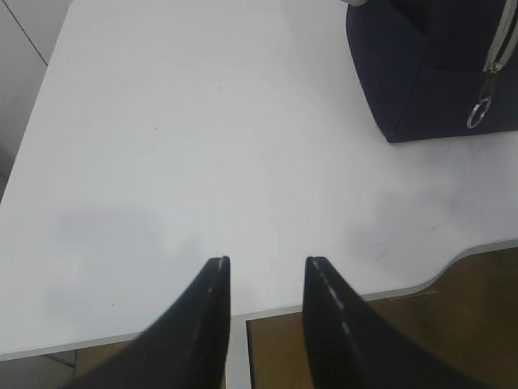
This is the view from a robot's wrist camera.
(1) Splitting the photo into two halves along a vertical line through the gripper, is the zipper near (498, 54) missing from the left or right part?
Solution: left
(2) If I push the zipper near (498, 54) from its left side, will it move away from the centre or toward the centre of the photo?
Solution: away from the centre
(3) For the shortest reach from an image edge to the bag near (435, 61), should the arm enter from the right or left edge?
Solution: right
